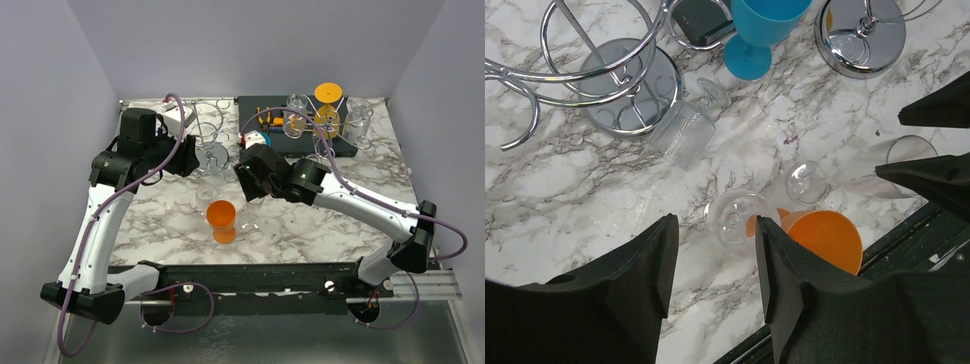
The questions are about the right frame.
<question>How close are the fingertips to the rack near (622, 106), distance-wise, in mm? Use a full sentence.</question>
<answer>The distance separating the rack near (622, 106) from the fingertips is 325 mm.</answer>
